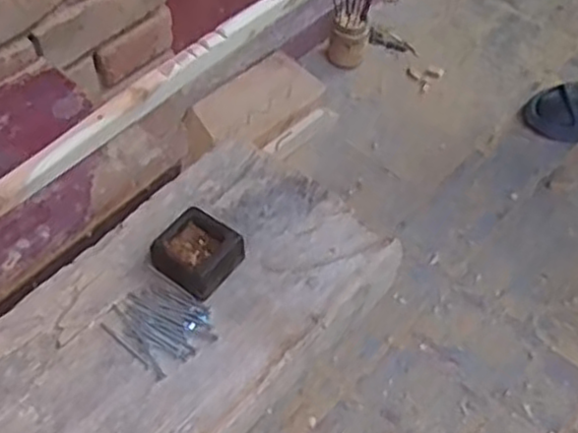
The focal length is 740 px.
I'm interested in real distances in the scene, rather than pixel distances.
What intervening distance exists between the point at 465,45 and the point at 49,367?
1.192 metres

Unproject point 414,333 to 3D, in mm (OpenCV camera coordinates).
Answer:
(169, 159, 1033)

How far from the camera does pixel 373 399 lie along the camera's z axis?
0.971 metres

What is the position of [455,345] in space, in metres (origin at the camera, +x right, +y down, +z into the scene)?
(0.223, 0.175, 1.028)

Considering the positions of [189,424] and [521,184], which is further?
[521,184]

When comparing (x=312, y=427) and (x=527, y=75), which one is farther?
(x=527, y=75)

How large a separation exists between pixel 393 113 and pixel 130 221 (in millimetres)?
866

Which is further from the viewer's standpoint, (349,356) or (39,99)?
(349,356)

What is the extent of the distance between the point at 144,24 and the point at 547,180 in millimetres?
714

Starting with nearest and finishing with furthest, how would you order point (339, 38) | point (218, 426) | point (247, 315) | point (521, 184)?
point (218, 426)
point (247, 315)
point (521, 184)
point (339, 38)

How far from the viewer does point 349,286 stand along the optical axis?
1.604 ft

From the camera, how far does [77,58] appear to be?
79.7cm

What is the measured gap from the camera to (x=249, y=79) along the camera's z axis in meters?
1.225

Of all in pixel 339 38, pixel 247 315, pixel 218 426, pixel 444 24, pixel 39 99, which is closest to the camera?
pixel 218 426

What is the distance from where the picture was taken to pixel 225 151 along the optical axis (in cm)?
57.1

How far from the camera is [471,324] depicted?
41.42 inches

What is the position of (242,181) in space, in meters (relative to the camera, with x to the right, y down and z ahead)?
(-0.036, -0.026, 0.554)

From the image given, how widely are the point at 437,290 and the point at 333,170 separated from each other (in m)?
0.267

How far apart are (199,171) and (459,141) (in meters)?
0.816

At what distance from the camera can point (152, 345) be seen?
1.511 feet

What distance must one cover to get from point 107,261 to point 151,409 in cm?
12.1

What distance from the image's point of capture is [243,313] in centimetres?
47.9

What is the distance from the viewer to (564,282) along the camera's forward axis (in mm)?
1109
